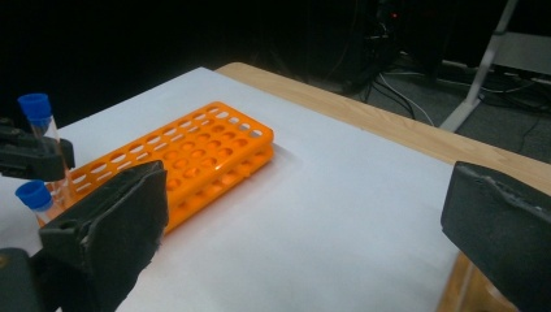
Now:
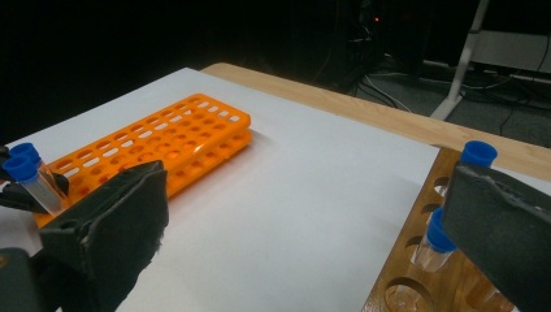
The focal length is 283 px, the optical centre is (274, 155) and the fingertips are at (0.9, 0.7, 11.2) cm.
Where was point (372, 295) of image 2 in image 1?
out of view
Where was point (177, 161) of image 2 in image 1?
[197, 180]
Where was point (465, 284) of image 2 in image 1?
out of view
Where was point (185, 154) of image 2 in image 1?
[205, 172]
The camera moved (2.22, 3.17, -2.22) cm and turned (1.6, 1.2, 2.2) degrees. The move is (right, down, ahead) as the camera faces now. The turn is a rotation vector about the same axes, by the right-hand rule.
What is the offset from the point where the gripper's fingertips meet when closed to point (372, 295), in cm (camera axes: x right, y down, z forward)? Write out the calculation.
Match in image 1: out of view, so can't triangulate
Estimated depth ≈ 14.4 cm
Right of the camera = (x − centre x) × depth / focal length = (372 − 274) × 14.4 / 283 = 5.0 cm
Down from the camera = (y − centre y) × depth / focal length = (295 − 155) × 14.4 / 283 = 7.1 cm
Offset = (right, down, depth) − fingertips = (5.0, 7.1, 14.4) − (0.9, 0.7, 11.2) = (4.1, 6.4, 3.2) cm
If I closed now, would that point be between the fingertips? no
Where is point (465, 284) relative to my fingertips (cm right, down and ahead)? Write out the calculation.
Match in image 1: out of view, so can't triangulate
Estimated depth ≈ 14.3 cm
Right of the camera = (x − centre x) × depth / focal length = (465 − 274) × 14.3 / 283 = 9.7 cm
Down from the camera = (y − centre y) × depth / focal length = (284 − 155) × 14.3 / 283 = 6.5 cm
Offset = (right, down, depth) − fingertips = (9.7, 6.5, 14.3) − (0.9, 0.7, 11.2) = (8.8, 5.8, 3.1) cm
If I closed now, would that point be between the fingertips? no
